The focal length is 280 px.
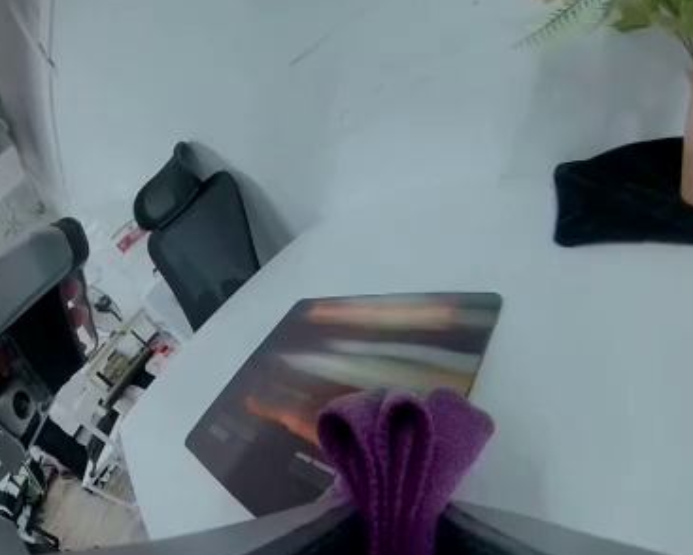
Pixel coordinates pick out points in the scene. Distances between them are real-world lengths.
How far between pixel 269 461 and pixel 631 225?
13.32 inches

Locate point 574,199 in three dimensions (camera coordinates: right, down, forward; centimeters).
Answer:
(21.6, -9.1, 23.2)

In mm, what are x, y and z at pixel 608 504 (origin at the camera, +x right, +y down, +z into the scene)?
(101, 84, 57)

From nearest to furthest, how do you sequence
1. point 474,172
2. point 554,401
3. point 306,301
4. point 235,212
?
point 554,401 < point 306,301 < point 474,172 < point 235,212

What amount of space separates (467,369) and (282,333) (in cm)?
21.5

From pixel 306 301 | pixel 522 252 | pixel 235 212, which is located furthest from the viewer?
pixel 235 212

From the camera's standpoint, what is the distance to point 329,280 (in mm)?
370

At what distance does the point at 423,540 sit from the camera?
0.067m

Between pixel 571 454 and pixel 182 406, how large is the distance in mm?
388

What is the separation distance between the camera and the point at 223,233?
857mm

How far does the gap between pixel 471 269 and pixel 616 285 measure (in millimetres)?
120

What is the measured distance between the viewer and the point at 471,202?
1.216ft

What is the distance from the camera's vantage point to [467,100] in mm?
387

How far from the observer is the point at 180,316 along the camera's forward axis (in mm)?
1475

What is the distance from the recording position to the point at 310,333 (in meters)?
0.279

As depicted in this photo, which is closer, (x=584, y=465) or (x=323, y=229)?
(x=584, y=465)

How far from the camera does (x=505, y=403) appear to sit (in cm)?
12.2

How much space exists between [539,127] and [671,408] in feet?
1.328

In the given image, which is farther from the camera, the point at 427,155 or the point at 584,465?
the point at 427,155

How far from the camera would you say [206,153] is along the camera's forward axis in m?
0.829

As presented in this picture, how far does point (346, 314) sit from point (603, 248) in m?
0.236

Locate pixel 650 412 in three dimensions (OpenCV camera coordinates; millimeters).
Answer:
(139, 54, 75)
